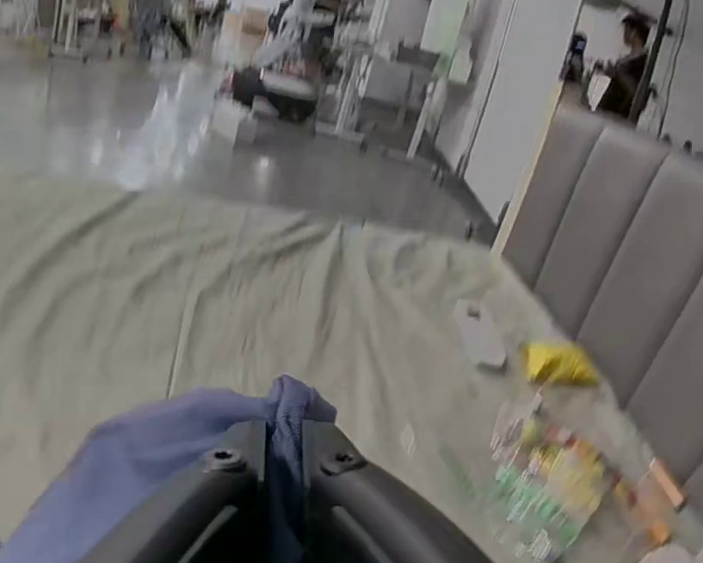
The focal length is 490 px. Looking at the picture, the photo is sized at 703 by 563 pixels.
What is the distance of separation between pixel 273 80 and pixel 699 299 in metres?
3.645

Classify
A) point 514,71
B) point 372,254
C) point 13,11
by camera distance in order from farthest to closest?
point 13,11 > point 514,71 > point 372,254

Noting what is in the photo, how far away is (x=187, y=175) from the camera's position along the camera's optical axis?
2.326m

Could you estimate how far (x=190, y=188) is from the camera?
7.140 ft

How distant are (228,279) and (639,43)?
410.7 cm

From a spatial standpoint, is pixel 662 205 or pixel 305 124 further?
pixel 305 124

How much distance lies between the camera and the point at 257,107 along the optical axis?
12.040ft

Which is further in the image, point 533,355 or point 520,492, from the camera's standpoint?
point 533,355

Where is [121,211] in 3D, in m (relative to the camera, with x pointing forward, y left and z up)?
(0.742, 0.379, 0.111)

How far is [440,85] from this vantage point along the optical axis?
12.935 ft

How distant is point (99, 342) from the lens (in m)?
0.482

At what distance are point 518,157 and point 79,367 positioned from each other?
2.611 metres

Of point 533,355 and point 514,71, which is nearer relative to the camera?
point 533,355

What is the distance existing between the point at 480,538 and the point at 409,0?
5.644m

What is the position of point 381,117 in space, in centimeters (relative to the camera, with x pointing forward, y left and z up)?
(495.2, -34.2, 171.3)

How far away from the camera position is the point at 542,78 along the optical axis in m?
2.423

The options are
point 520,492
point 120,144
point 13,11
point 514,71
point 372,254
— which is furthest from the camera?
point 13,11

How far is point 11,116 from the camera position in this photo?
2.420 metres

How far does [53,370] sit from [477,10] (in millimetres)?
4101

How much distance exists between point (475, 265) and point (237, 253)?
0.478 metres

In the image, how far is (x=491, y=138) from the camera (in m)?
3.045

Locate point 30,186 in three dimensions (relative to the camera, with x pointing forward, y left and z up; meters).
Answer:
(0.717, 0.559, 0.156)

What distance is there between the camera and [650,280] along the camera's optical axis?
633mm
